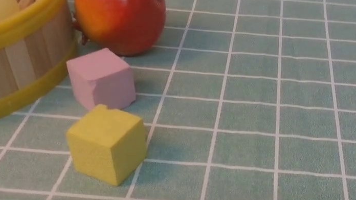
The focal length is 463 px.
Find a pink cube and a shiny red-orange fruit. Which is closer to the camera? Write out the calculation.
Pink cube: at (101, 78), depth ≈ 34.3 cm
Shiny red-orange fruit: at (119, 12), depth ≈ 38.2 cm
Compare the depths: 34.3 < 38.2
Closer to the camera: pink cube
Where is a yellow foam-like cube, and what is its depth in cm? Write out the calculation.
Pixel: (107, 145)
Edges: (69, 128), (144, 158)
Size in pixels = √((144 - 69)² + (158 - 128)²) = 81 px
Physical size ≈ 5.3 cm
Distance from the camera = focal length × physical size / size in pixels = 463 × 5.3 / 81 = 30.3 cm
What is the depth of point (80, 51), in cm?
42.4
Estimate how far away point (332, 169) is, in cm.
33.2
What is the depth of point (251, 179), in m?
0.321
